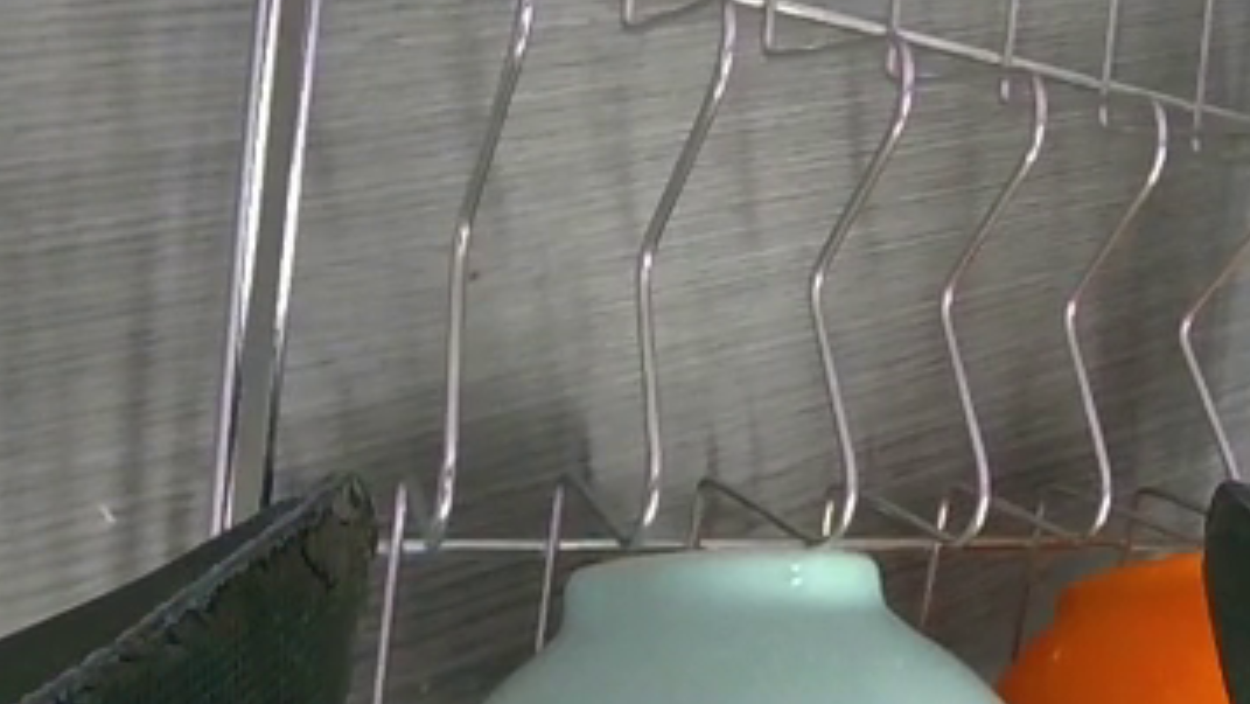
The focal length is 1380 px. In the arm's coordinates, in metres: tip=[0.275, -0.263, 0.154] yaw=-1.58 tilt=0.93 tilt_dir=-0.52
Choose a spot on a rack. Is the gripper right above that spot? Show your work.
Rack: pixel (1045, 92)
Spot straight below the gripper: (412, 372)
Offset right in the image ≈ 0.157 m
Offset up in the image ≈ 0.059 m
Image right, in the arm's axes = (cos(yaw), sin(yaw)) = (cos(-1.58), sin(-1.58)) = (-0.009, -1.000)
Image up, in the arm's axes = (-sin(yaw), cos(yaw)) = (1.000, -0.009)
Move = offset right * image right + offset up * image up = 0.157 * (-0.009, -1.000) + 0.059 * (1.000, -0.009) = (0.058, -0.158) m
Goal = tip + move = (0.275, -0.263) + (0.058, -0.158) = (0.333, -0.421) m
Length of the move = sqrt(0.058^2 + (-0.158)^2) = 0.168 m
Lined up (within 0.02 m)? 0.168 >= 0.02, so no
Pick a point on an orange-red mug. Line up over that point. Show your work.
Orange-red mug: pixel (1122, 688)
Spot straight below the gripper: (412, 372)
Offset right in the image ≈ 0.093 m
Offset up in the image ≈ -0.052 m
Image right, in the arm's axes = (cos(yaw), sin(yaw)) = (cos(-1.58), sin(-1.58)) = (-0.009, -1.000)
Image up, in the arm's axes = (-sin(yaw), cos(yaw)) = (1.000, -0.009)
Move = offset right * image right + offset up * image up = 0.093 * (-0.009, -1.000) + (-0.052) * (1.000, -0.009) = (-0.053, -0.093) m
Goal = tip + move = (0.275, -0.263) + (-0.053, -0.093) = (0.222, -0.356) m
Length of the move = sqrt((-0.053)^2 + (-0.093)^2) = 0.107 m
Already lined up (within 0.02 m)? 0.107 >= 0.02, so no
